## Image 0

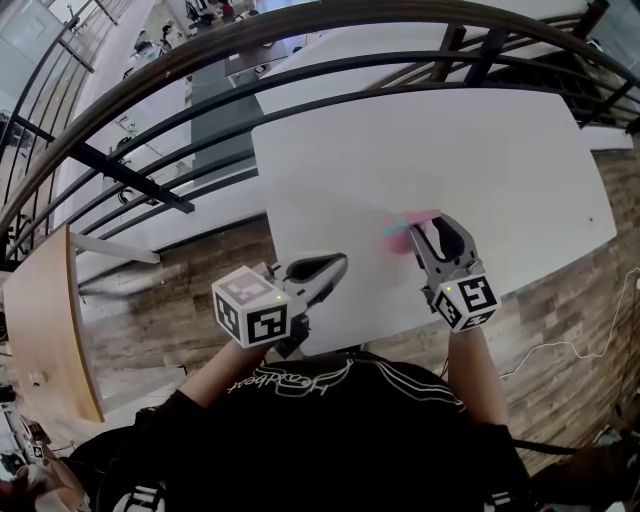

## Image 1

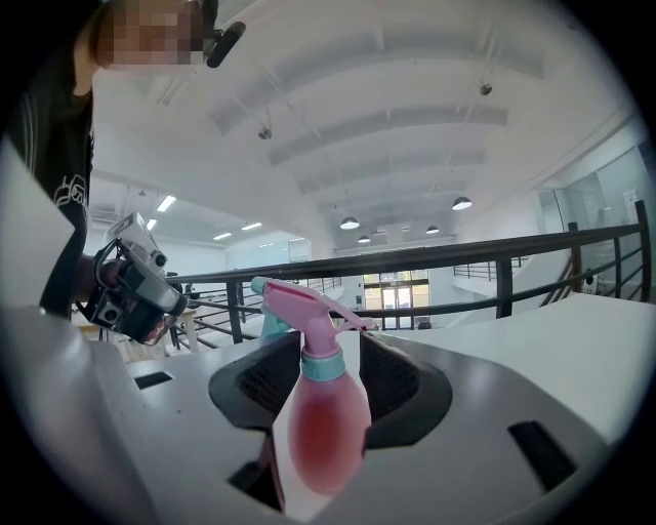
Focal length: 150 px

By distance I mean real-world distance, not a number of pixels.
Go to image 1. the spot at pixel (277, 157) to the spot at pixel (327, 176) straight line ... 6.1 feet
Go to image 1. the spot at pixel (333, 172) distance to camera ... 15.9 feet
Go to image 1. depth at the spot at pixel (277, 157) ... 12.6 feet
